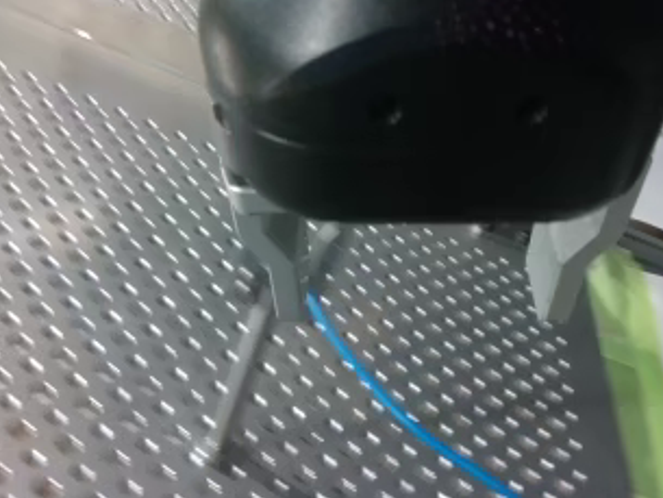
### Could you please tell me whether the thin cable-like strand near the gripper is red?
No, it's blue.

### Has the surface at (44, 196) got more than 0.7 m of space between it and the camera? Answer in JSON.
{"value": false}

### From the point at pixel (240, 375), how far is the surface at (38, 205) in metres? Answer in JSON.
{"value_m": 0.181}

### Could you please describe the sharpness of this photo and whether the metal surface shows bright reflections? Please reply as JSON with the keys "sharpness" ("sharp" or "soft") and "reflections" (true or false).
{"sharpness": "soft", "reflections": true}

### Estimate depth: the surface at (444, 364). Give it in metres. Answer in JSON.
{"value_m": 0.383}

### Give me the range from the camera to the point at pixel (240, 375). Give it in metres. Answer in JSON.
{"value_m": 0.263}

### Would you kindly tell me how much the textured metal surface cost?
I'm afraid the photo can't tell me what the metal surface cost.

